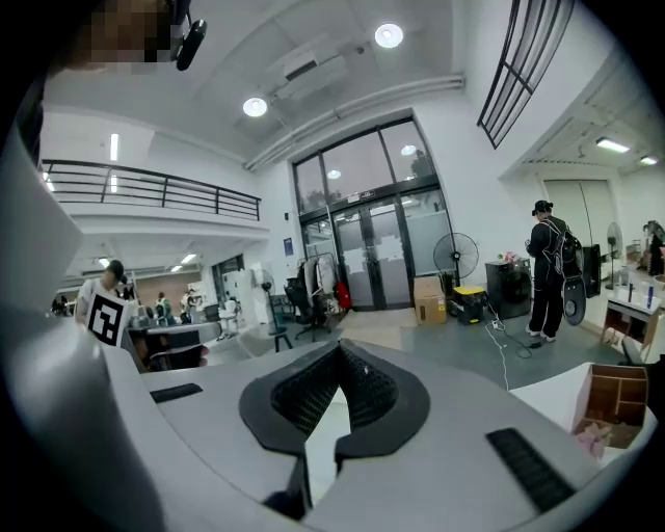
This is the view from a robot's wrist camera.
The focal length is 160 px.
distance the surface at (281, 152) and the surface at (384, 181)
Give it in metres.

3.04 m.

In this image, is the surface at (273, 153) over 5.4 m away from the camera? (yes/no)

No.

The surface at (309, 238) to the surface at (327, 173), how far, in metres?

1.87 m.

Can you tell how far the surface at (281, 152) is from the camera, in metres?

3.78 m.

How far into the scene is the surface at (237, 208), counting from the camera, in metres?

3.76 m.

